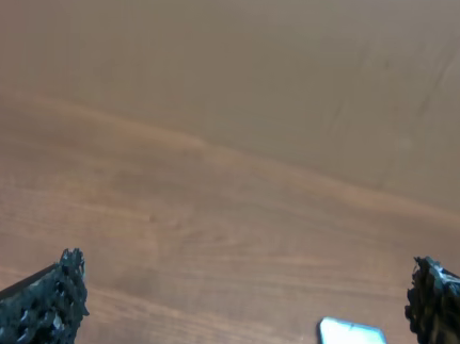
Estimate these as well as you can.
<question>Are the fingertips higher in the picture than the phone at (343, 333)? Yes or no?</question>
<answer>yes</answer>
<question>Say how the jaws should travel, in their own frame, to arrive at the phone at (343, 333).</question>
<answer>right: 9.8 cm, down: 26.3 cm and forward: 17.9 cm</answer>
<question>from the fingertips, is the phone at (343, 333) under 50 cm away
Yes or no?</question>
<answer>yes</answer>
